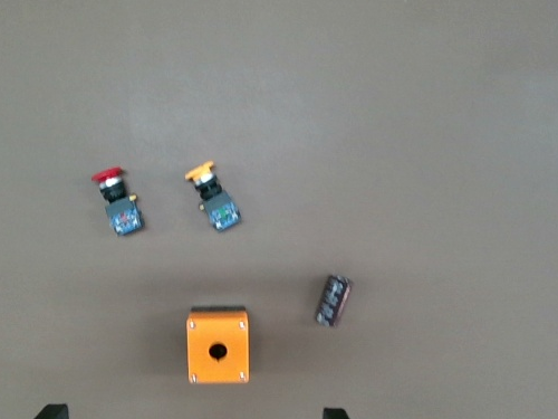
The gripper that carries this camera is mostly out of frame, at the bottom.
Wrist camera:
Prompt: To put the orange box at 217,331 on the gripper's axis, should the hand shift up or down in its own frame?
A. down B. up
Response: A

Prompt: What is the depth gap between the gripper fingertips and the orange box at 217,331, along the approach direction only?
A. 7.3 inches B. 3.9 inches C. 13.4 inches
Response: C

